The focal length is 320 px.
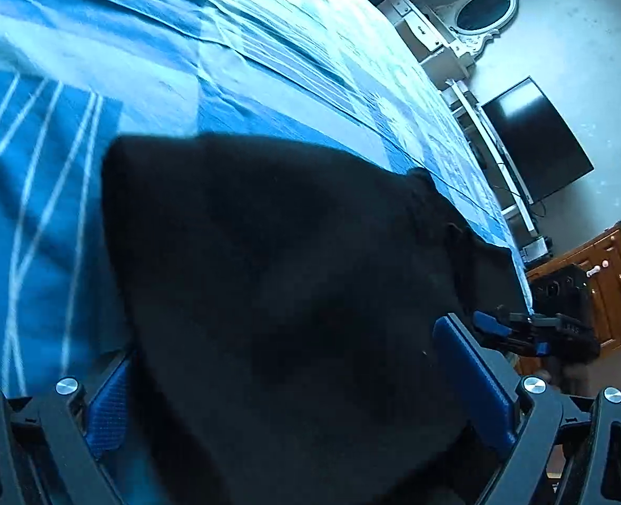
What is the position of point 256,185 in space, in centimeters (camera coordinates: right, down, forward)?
(-2.1, -2.6, 12.5)

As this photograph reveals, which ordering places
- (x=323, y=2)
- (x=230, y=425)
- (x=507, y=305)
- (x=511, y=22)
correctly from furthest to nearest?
1. (x=511, y=22)
2. (x=323, y=2)
3. (x=507, y=305)
4. (x=230, y=425)

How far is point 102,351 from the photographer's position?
0.087 metres

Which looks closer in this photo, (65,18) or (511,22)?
(65,18)

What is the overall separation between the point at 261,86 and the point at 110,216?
0.173 meters

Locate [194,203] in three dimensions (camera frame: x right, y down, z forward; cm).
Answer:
(-3.9, -1.6, 10.4)

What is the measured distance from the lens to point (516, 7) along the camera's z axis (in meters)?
1.859

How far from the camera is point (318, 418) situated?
11.3 cm

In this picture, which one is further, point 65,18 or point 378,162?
point 378,162

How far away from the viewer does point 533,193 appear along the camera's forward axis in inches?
66.87

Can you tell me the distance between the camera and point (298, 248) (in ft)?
0.434

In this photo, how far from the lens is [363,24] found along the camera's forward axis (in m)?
0.730

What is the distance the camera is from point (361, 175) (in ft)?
0.624

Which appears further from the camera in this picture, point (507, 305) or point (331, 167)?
point (507, 305)

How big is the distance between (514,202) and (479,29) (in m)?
1.790

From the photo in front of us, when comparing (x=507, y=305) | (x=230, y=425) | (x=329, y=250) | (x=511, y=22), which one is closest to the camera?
(x=230, y=425)

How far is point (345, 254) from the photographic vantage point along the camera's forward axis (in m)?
0.149

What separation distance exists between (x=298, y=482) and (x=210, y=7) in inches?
12.95

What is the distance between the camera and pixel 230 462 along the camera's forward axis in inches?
3.28

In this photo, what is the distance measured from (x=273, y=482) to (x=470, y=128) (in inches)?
100.77

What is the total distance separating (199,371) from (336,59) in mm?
422

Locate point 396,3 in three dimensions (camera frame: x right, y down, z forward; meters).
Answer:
(0.849, -2.347, 2.350)

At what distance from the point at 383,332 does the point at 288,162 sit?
9.1 centimetres
